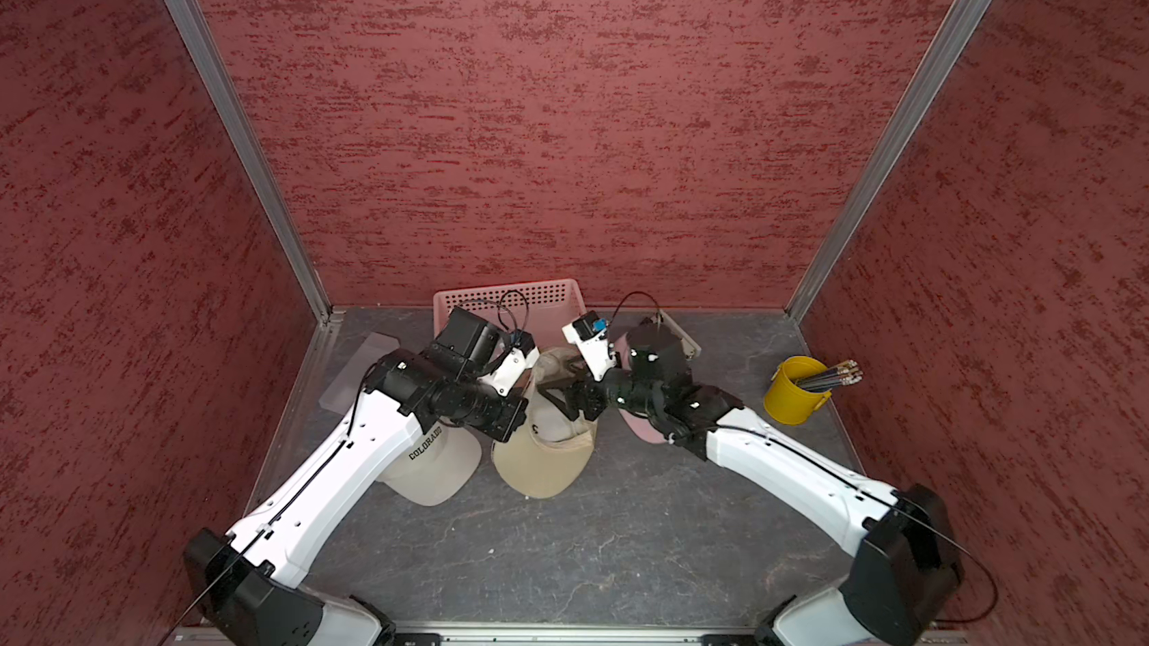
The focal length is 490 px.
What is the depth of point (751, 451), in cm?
53.6
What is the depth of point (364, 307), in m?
1.245
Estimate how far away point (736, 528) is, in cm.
89.3
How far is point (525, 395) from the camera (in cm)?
73.5
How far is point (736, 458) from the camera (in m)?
0.553
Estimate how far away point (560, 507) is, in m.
0.919
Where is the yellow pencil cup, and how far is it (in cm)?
(790, 403), 97.4 cm
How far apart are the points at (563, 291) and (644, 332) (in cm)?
59.5
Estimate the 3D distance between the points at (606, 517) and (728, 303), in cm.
67.2
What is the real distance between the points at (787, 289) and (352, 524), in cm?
111.3
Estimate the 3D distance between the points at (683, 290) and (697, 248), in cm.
13.0
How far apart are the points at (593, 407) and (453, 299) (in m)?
0.583
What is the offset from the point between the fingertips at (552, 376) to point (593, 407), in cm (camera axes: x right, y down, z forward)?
5.6, 4.0, -8.1
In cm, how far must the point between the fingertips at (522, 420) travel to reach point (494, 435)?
10.7
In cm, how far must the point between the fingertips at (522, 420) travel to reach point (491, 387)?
11.8
